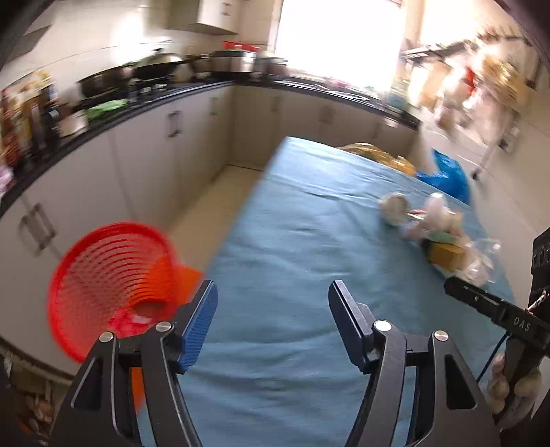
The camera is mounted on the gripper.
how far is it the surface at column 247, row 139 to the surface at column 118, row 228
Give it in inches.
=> About 62.5 inches
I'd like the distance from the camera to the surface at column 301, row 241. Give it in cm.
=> About 28.7 centimetres
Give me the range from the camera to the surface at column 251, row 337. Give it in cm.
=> About 18.3 centimetres
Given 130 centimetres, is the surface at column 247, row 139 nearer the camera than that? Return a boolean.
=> False
